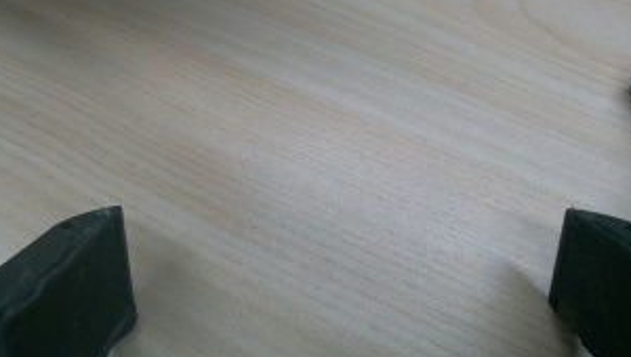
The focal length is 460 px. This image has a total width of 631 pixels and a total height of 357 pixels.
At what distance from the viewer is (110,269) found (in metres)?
0.073

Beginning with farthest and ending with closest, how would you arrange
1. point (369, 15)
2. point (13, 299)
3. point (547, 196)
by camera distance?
point (369, 15), point (547, 196), point (13, 299)

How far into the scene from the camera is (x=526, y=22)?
0.463 ft

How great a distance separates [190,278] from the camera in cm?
9.9

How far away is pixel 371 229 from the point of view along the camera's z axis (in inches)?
4.17

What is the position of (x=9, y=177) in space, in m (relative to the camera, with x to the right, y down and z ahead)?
(-0.075, 0.000, 0.109)

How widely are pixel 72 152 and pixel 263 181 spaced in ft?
0.162

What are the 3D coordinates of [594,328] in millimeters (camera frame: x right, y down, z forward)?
(47, 25, 77)

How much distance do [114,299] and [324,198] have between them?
52 millimetres

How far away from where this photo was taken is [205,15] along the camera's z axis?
0.455 ft

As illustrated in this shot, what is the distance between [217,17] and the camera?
0.453ft

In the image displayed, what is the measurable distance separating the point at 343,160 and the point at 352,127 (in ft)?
0.035

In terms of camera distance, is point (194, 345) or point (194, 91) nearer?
point (194, 345)

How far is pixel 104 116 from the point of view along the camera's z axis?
11.9 centimetres

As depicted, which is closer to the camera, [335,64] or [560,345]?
[560,345]

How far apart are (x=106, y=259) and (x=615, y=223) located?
0.272 ft

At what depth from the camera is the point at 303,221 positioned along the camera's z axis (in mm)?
106

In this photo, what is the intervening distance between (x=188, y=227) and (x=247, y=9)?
0.073 metres

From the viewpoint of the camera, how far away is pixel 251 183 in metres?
0.111

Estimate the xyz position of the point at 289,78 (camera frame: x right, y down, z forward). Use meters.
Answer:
(-0.007, -0.028, 0.127)

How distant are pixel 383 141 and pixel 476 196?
2.6 centimetres

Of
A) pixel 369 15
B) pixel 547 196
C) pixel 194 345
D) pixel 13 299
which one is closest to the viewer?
pixel 13 299

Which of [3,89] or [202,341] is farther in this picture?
[3,89]
